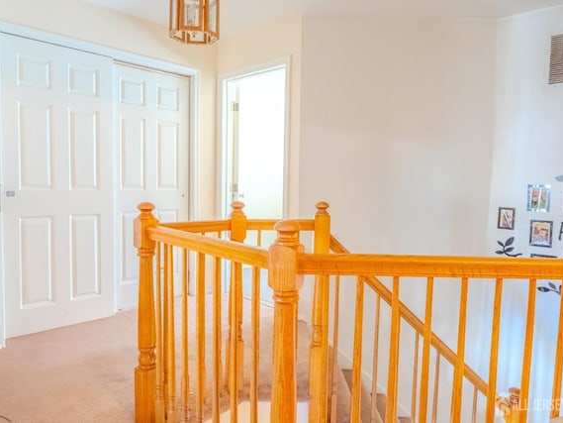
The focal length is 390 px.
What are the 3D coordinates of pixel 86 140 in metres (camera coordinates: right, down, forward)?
(-1.37, -0.50, 2.78)

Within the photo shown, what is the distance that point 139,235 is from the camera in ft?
5.56

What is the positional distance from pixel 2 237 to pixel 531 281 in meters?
2.75

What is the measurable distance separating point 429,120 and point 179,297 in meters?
2.51

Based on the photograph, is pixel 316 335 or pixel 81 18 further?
pixel 81 18

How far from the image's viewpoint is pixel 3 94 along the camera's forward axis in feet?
7.84

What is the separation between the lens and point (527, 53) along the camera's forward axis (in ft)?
9.24

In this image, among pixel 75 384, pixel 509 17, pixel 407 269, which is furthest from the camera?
pixel 509 17

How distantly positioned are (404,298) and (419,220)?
614 mm

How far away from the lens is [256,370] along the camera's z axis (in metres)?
1.25

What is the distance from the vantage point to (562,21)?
269 centimetres

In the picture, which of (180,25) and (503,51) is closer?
(180,25)

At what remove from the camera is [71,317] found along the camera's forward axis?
278 centimetres

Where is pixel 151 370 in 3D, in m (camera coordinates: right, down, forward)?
(-0.56, 0.69, 1.71)

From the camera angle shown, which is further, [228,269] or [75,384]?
[228,269]

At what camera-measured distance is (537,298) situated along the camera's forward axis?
2.79m

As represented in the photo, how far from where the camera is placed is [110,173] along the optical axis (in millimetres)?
2923

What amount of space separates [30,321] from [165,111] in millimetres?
1829

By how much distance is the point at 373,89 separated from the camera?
2978mm

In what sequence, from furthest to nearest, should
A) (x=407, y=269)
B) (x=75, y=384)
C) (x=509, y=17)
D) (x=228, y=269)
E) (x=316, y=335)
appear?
1. (x=228, y=269)
2. (x=509, y=17)
3. (x=75, y=384)
4. (x=316, y=335)
5. (x=407, y=269)

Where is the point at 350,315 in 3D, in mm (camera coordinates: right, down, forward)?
(532, 798, 3029)

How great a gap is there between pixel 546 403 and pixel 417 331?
1254mm

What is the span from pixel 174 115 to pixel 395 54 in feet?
6.03
